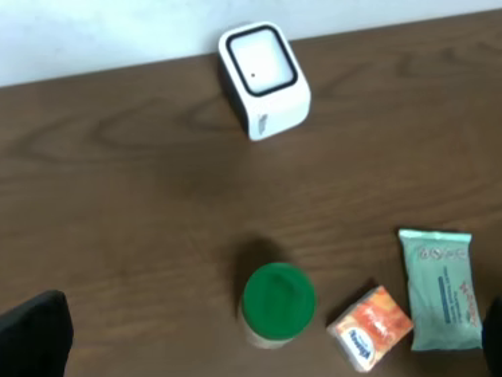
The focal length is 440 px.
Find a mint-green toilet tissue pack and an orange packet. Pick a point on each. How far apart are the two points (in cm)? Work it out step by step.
Mint-green toilet tissue pack: pixel (446, 314), depth: about 45.9 cm
Orange packet: pixel (373, 324), depth: about 44.3 cm
Gap across the image: about 8.1 cm
Depth gap = 45.9 - 44.3 = 1.6 cm
Straight-line distance = sqrt(gap across the image^2 + depth gap^2) = sqrt(8.1^2 + 1.6^2) = 8.3 cm
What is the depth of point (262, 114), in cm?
52.4
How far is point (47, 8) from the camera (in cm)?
49.1
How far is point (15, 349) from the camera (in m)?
0.078
